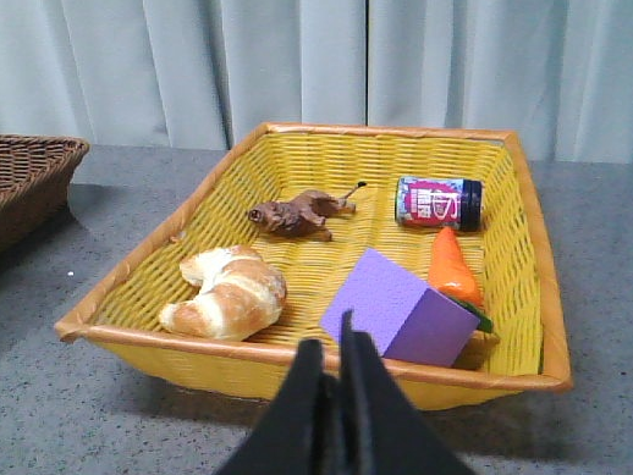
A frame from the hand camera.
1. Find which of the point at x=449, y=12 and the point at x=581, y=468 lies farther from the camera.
The point at x=449, y=12.
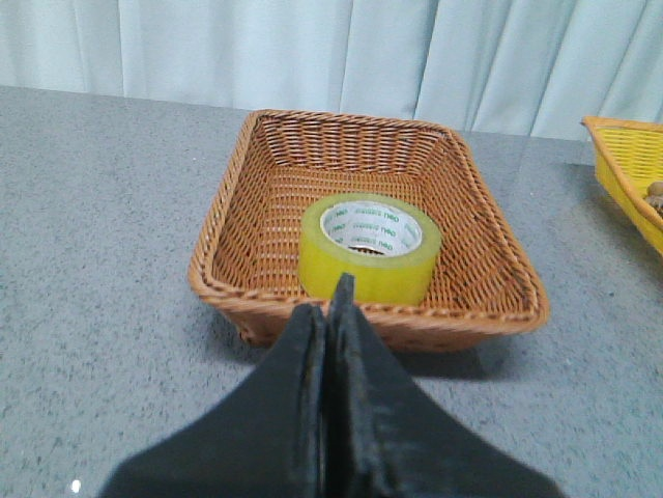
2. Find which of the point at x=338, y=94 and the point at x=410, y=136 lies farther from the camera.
The point at x=338, y=94.
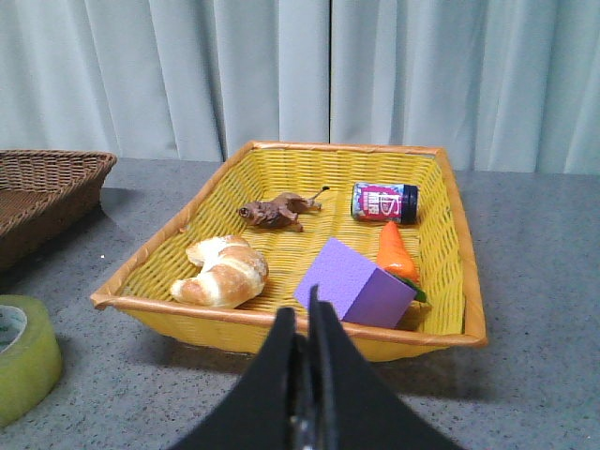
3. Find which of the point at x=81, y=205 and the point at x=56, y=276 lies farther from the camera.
The point at x=81, y=205.
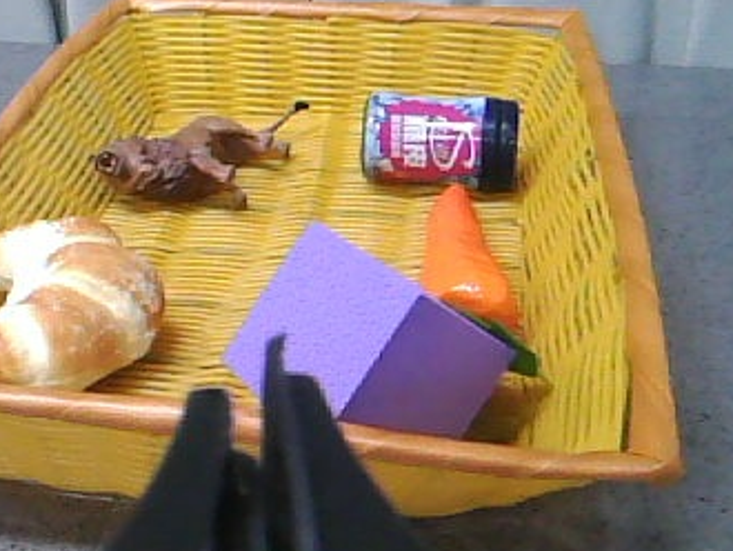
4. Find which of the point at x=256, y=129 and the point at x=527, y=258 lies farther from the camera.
The point at x=256, y=129.
